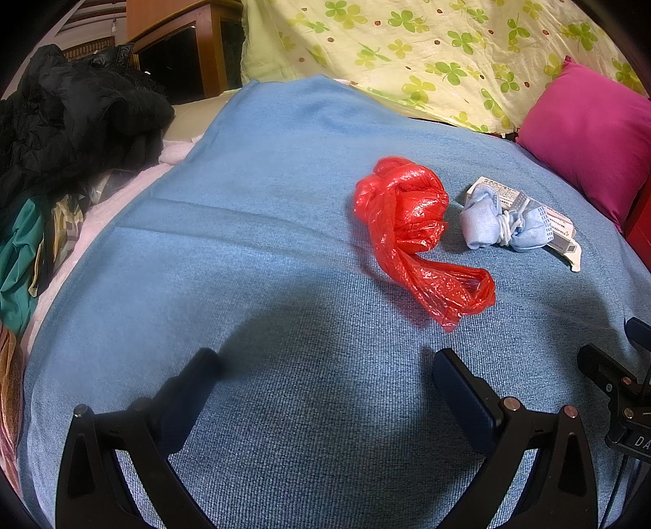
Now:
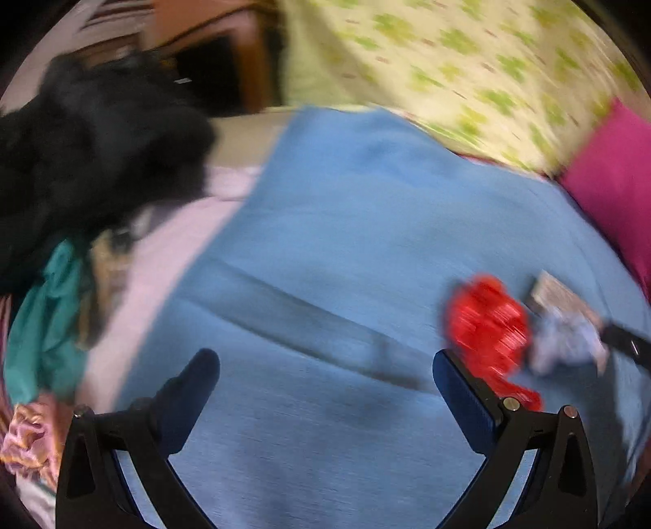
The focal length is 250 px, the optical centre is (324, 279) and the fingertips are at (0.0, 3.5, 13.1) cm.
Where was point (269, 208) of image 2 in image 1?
[206, 158]
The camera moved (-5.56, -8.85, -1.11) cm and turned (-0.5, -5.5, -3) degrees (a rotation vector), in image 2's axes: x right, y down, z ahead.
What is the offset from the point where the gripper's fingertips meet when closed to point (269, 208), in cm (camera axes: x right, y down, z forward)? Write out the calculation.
Match in image 1: (206, 158)
Lens distortion: too large to triangulate
Depth by eye ~ 32.5 cm
Right of the camera ~ -7.5 cm
Down from the camera ~ -9.7 cm
From the fingertips = (right, down, depth) - fingertips = (-7.5, -9.7, 32.5) - (0.0, 3.5, 13.1) = (-7.5, -13.2, 19.4) cm
Would the fingertips close on that exact spot? no
